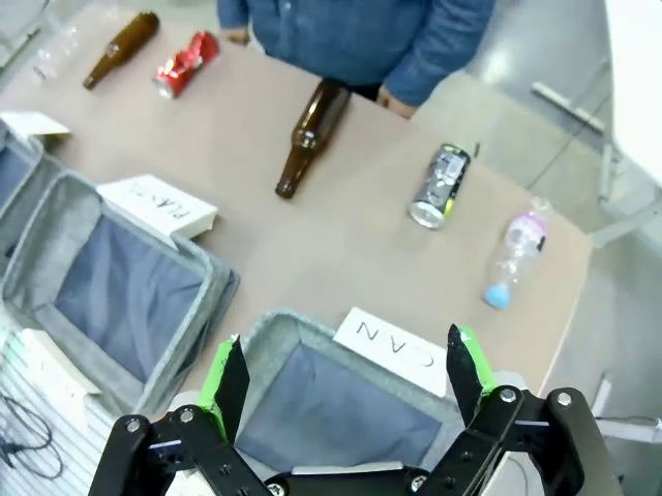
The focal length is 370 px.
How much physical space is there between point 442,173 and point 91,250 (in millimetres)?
509

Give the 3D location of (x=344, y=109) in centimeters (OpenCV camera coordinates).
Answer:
(2.2, -22.4, 55.3)

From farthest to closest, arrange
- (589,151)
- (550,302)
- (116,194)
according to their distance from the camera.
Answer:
(589,151) > (550,302) > (116,194)

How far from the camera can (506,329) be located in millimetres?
473

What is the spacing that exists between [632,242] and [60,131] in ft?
7.273

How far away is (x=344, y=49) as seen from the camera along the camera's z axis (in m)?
0.554

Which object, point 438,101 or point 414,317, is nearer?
point 414,317

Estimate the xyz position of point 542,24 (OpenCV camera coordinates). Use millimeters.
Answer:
(1040, -1132, 1397)

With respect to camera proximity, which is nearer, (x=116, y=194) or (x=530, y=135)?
(x=116, y=194)

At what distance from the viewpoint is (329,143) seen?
1.759 ft

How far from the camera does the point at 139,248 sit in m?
0.482

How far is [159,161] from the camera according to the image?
523 millimetres

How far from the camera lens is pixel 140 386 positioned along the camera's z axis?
1.413 ft

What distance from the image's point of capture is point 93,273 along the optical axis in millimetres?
468

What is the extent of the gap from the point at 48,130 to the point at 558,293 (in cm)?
84.9

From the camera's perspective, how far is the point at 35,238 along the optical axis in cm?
41.3

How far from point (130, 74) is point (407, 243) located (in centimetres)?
56.9

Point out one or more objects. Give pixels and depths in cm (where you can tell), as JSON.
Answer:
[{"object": "grey basket", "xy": [271, 335]}, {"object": "red can", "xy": [186, 62], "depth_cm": 52.9}, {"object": "dark can", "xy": [440, 186], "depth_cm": 47.5}]
